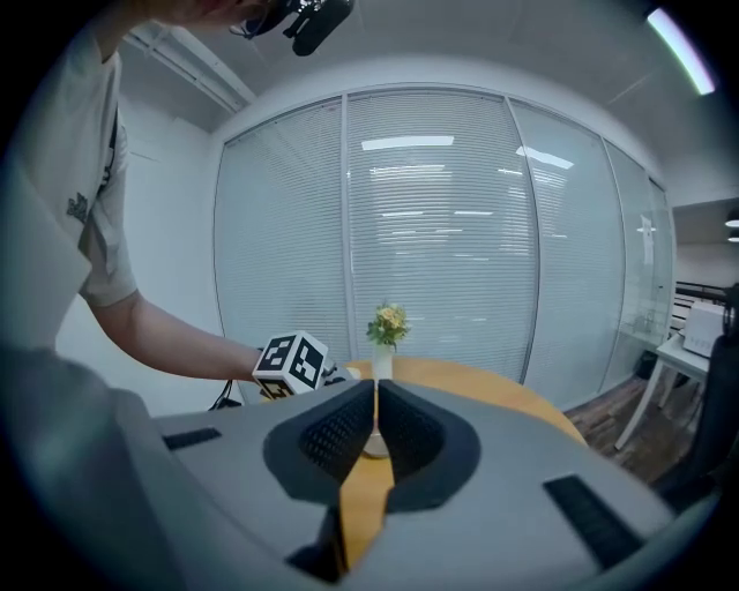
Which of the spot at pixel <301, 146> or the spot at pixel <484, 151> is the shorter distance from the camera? spot at pixel <484, 151>
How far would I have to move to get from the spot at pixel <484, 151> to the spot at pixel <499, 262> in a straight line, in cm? 64.7
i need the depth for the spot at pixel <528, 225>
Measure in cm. 75.5
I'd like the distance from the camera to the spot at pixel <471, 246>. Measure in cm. 82.1
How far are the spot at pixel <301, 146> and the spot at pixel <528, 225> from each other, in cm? 142.7
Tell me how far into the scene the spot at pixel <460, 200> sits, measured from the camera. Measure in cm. 79.4
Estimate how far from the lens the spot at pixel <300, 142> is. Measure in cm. 84.1
